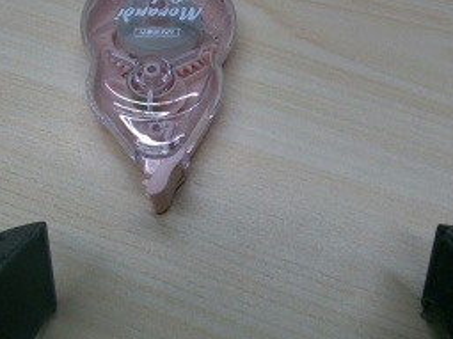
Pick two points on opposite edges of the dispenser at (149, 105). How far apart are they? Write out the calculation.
Physical size ≈ 3.9 cm
Opposite edges: (91, 105), (221, 105)
Size in pixels = 221 − 91 = 130 px
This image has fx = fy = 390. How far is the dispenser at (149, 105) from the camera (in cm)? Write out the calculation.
Depth = focal length × physical size ÷ size in pixels = 390 × 3.9 ÷ 130 = 11.7 cm
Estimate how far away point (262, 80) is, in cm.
13.3
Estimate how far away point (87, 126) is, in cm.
12.5
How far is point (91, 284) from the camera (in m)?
0.10
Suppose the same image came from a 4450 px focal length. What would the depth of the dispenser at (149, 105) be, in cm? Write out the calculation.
Depth = focal length × physical size ÷ size in pixels = 4450 × 3.9 ÷ 130 = 133.5 cm
